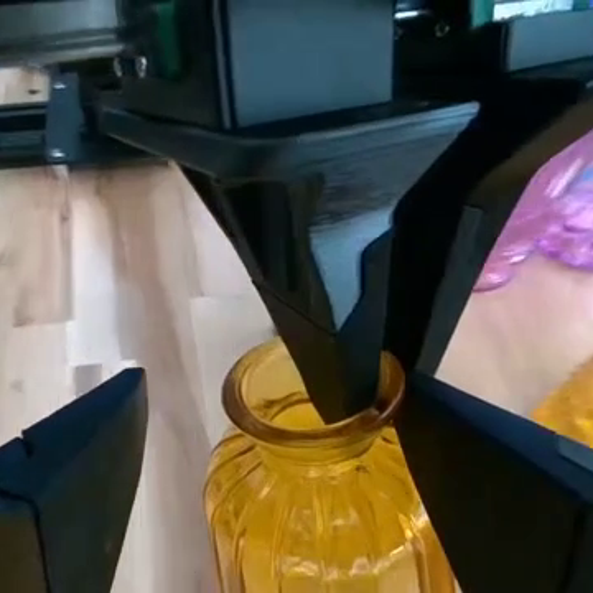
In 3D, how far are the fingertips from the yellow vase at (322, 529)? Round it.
1in away.
